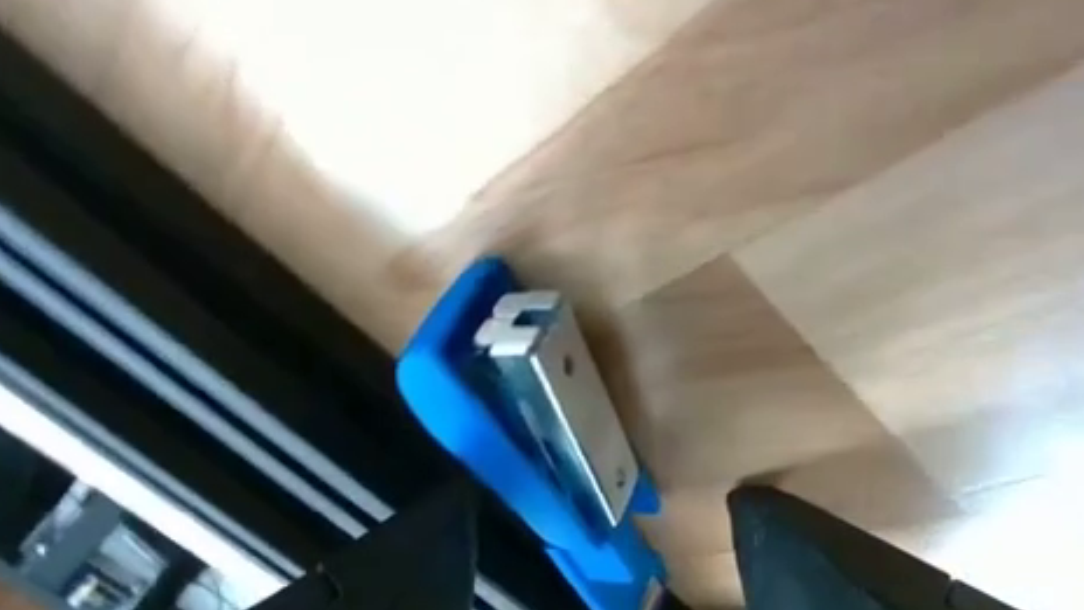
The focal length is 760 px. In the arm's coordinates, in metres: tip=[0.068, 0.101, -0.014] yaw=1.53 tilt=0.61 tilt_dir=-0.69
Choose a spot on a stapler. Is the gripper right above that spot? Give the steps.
Stapler: pixel (545, 428)
Going straight down, the gripper lands at: (607, 511)
Error right in the picture ≈ -0.008 m
Error up in the picture ≈ 0.023 m
Picture right, in the arm's axes = (cos(yaw), sin(yaw)) = (cos(1.53), sin(1.53)) = (0.041, 0.999)
Picture up, in the arm's axes = (-sin(yaw), cos(yaw)) = (-0.999, 0.041)
Move = error right × picture right + error up × picture up = -0.008 × (0.041, 0.999) + 0.023 × (-0.999, 0.041) = (-0.023, -0.007) m
Goal = tip + move = (0.068, 0.101) + (-0.023, -0.007) = (0.045, 0.094) m
Length of the move = √((-0.023)² + (-0.007)²) = 0.024 m
Lined up (within 0.02 m)? 0.024 ≥ 0.02, so no
